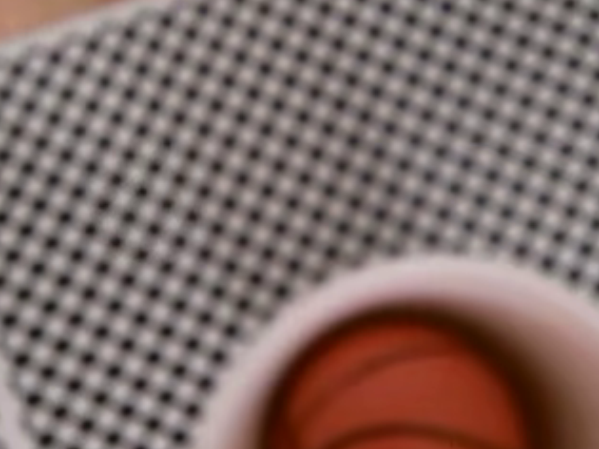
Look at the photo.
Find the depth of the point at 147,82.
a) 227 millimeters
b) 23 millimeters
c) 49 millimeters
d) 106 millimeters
a) 227 millimeters

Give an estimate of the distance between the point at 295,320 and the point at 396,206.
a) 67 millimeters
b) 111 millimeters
b) 111 millimeters

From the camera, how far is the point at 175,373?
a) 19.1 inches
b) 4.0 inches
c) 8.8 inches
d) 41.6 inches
c) 8.8 inches

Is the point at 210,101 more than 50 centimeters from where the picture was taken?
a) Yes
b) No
b) No

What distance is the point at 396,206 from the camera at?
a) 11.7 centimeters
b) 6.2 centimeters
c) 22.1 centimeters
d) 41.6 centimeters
c) 22.1 centimeters

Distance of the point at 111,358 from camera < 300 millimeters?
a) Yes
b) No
a) Yes

